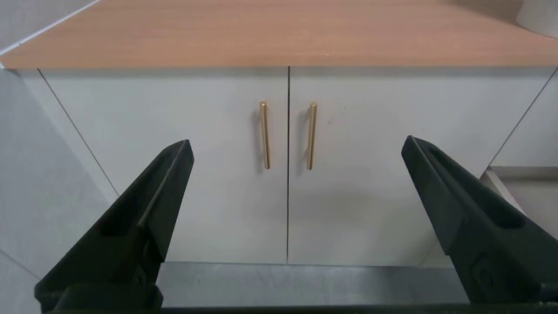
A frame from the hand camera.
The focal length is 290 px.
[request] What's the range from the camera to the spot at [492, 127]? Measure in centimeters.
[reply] 52.6 cm.
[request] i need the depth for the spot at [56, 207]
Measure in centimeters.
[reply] 54.8 cm.
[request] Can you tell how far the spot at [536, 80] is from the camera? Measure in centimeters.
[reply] 45.5 cm.
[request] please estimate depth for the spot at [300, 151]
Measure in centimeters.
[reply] 57.6 cm.
